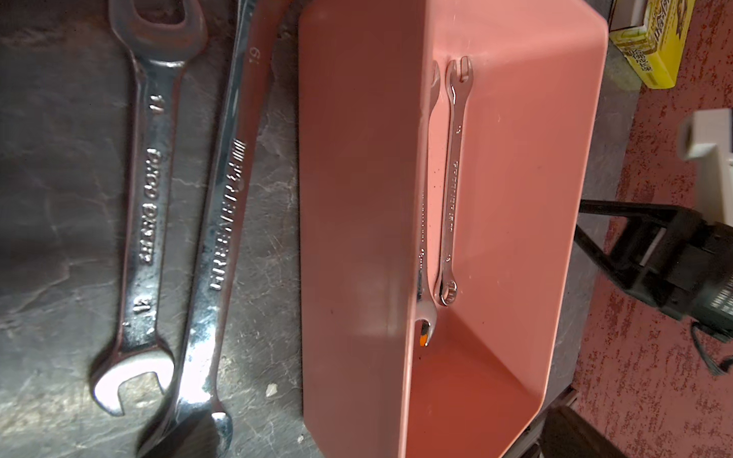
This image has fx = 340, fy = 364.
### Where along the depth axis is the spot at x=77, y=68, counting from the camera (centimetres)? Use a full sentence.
In camera coordinates, the spot at x=77, y=68 has a depth of 11.3 centimeters.

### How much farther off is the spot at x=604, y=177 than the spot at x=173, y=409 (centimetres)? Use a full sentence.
With the spot at x=173, y=409 set to zero depth, the spot at x=604, y=177 sits at 38.2 centimeters.

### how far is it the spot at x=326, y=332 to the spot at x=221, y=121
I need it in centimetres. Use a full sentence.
The segment joining the spot at x=326, y=332 and the spot at x=221, y=121 has a length of 9.9 centimeters.

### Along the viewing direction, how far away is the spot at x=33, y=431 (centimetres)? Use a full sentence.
Judging by eye, the spot at x=33, y=431 is 12.4 centimeters from the camera.

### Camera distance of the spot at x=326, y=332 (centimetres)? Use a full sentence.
The photo places the spot at x=326, y=332 at a depth of 16.4 centimeters.

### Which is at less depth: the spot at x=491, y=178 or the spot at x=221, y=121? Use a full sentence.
Looking at the spot at x=491, y=178 and the spot at x=221, y=121, the camera sits closer to the spot at x=221, y=121.

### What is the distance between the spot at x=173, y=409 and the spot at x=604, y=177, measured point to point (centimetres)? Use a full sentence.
The distance of the spot at x=173, y=409 from the spot at x=604, y=177 is about 62.2 centimeters.

